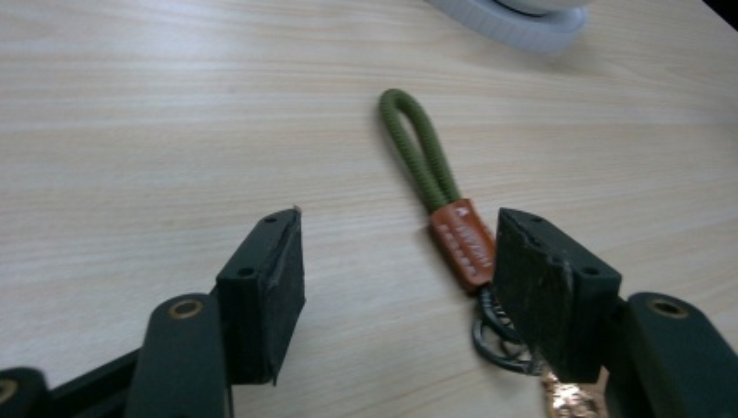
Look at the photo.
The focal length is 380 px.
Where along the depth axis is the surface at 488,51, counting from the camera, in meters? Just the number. 0.265
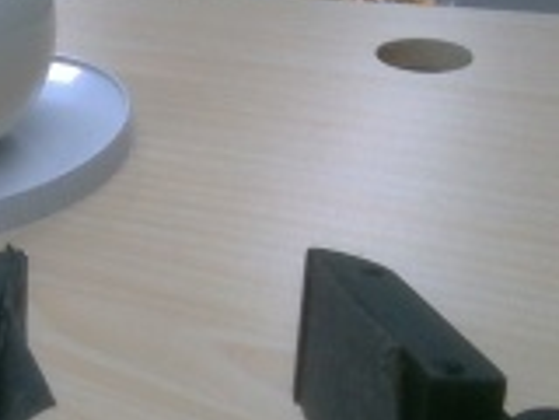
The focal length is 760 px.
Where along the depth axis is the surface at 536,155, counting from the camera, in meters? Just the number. 0.342
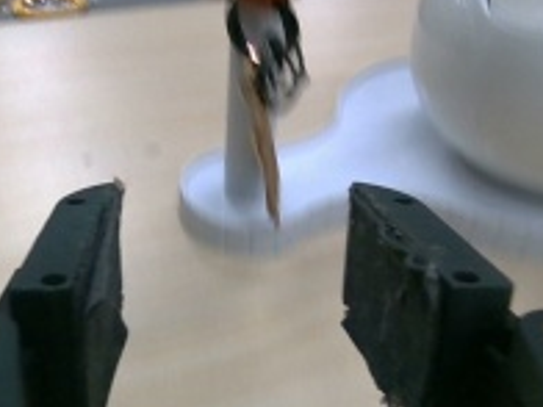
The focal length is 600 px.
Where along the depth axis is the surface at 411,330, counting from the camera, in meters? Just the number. 0.083
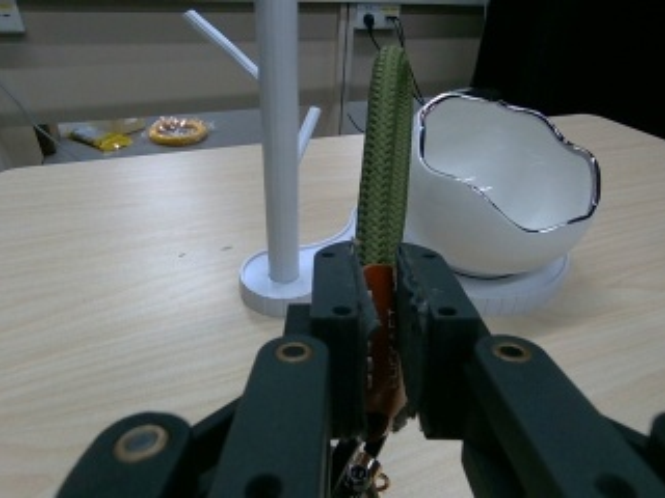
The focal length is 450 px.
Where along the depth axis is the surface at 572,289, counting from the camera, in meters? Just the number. 0.330
